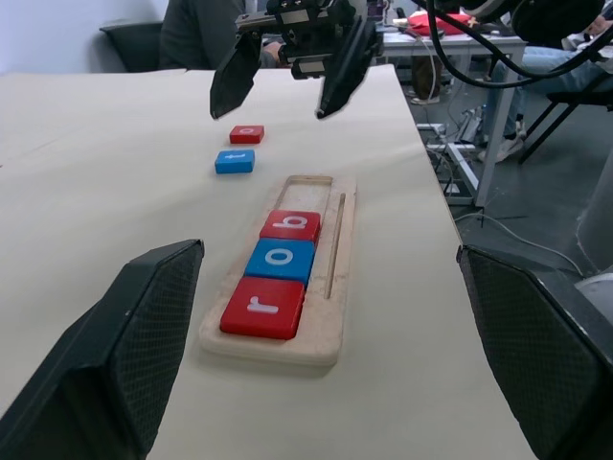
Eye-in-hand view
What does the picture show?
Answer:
Robot grippers around a pale table with red and blue letter tiles, three of them set in a wooden tray.
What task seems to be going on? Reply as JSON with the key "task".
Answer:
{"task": "placing letter tiles into a wooden tray"}
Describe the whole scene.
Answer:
A light wooden tray on a pale table holds a red, a blue and another red tile with white letters, and a blue tile and a red tile lie loose beyond it. Dark gripper fingers frame the view on both sides, and another black gripper hangs over the far part of the table. In the background are people, another table and cables.
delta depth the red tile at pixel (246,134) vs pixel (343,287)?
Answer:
Roughly 7.1in
